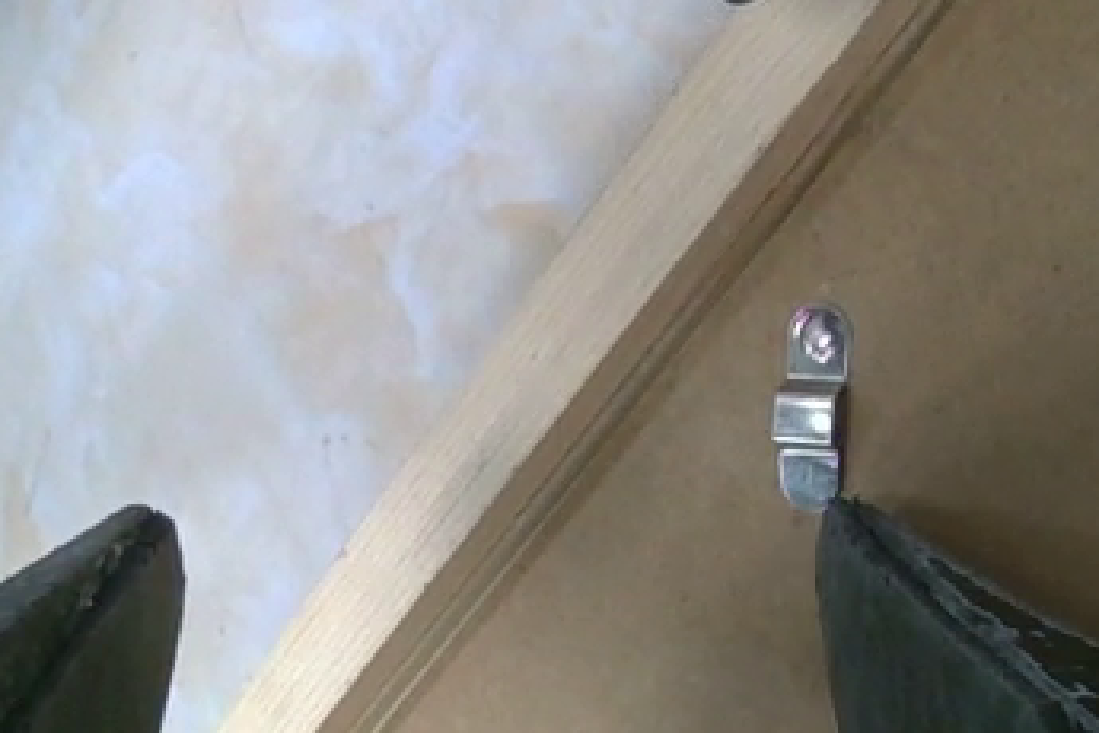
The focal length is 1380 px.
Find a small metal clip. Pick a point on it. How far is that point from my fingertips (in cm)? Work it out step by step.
Where the fingertips would meet: at (499, 537), depth ≈ 14.9 cm
Small metal clip: at (820, 336), depth ≈ 15.6 cm
Forward = object depth − fingertip depth = 15.6 − 14.9 = 0.7 cm
Right of the fingertips ≈ 3.6 cm
Down from the fingertips ≈ -2.2 cm
Distance = √(forward² + right² + down²) = √(0.7² + 3.6² + (-2.2)²) = 4.3 cm
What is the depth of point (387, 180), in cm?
21.7
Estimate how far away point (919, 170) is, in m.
0.149
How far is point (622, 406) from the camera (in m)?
0.173
